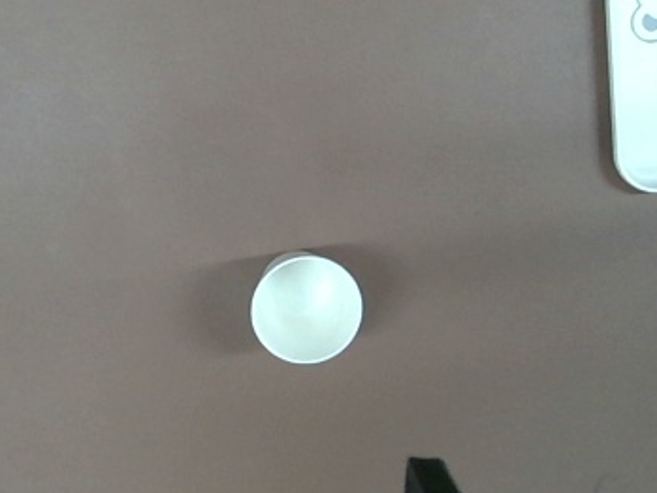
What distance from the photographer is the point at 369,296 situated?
0.602 m

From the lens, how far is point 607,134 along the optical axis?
0.604 m

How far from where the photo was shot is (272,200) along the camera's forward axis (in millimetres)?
579

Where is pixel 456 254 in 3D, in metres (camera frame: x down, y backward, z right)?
(0.006, -0.605, 0.101)

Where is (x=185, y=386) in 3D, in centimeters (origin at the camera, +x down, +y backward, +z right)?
(11.5, -59.5, -11.8)

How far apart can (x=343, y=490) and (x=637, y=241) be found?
1.033 ft

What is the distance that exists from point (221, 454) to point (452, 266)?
24.6cm

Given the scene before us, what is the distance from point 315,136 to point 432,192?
0.104 m

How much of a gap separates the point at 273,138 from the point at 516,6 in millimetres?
213

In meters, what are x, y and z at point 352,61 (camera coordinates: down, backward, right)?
(-0.144, -0.570, 0.018)

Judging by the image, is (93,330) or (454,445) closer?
(93,330)

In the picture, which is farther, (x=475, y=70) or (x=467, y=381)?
(x=467, y=381)

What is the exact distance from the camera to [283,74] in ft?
1.852

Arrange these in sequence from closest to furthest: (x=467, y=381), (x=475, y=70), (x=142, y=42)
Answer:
(x=142, y=42)
(x=475, y=70)
(x=467, y=381)

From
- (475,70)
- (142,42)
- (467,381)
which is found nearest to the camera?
(142,42)

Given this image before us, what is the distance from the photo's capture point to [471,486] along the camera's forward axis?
25.17 inches

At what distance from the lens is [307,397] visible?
0.610m

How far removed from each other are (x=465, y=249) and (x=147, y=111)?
27.6 centimetres

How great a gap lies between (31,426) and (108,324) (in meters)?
0.110

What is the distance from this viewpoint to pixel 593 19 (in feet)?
1.930

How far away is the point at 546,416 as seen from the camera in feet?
2.091

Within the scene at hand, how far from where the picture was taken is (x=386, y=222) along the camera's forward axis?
0.594m

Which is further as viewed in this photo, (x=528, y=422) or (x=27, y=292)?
(x=528, y=422)
